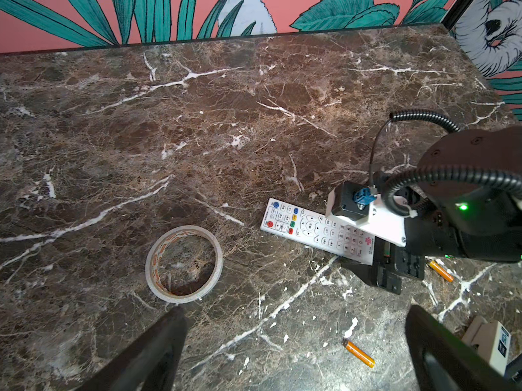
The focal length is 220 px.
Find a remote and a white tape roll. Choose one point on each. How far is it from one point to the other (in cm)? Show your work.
Remote: pixel (292, 222), depth ~ 34.0 cm
White tape roll: pixel (180, 232), depth ~ 30.1 cm
Offset in the image plane ~ 15.2 cm
Depth offset = 34.0 - 30.1 = 3.9 cm
Distance = sqrt(offset in the image plane**2 + depth offset**2) = sqrt(15.2**2 + 3.9**2) = 15.7 cm
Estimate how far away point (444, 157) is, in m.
0.174
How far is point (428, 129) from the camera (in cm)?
50.0
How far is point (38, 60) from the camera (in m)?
0.380
